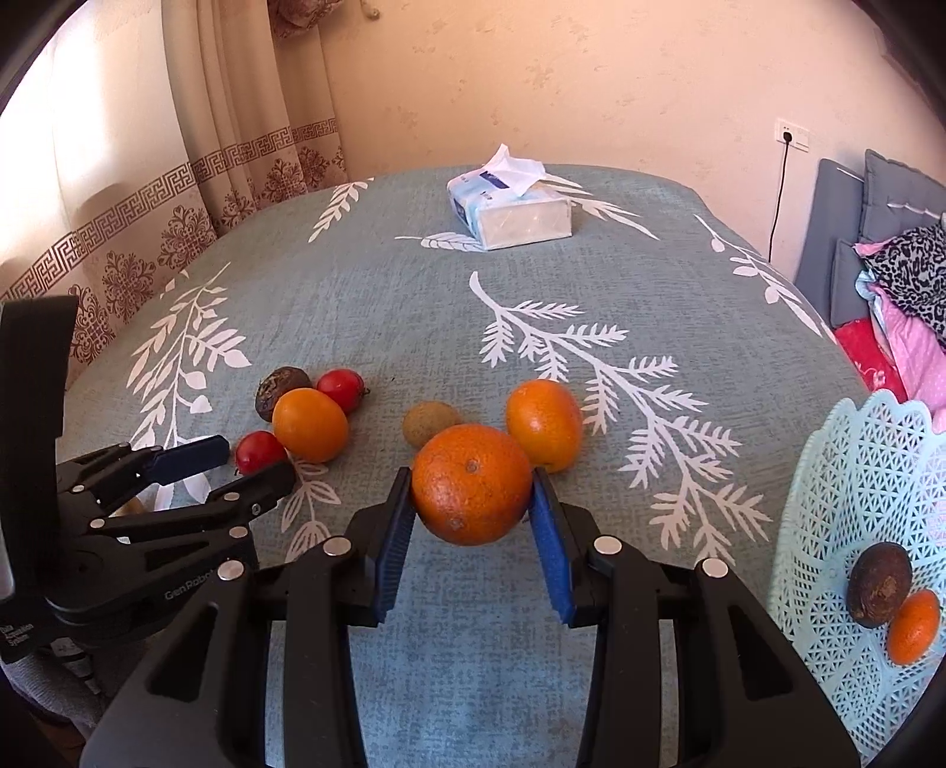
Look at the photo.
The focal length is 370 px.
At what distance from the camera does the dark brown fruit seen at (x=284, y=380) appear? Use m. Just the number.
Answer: 0.200
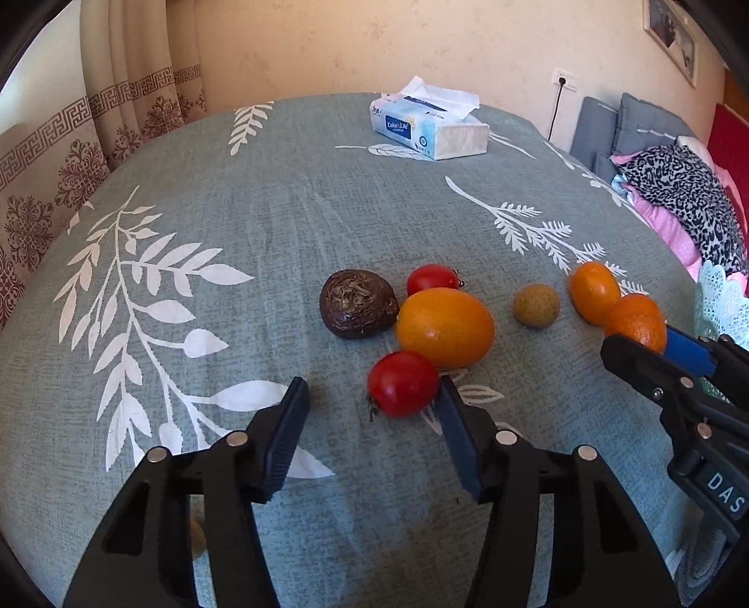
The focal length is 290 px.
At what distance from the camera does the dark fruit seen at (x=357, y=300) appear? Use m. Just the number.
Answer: 0.135
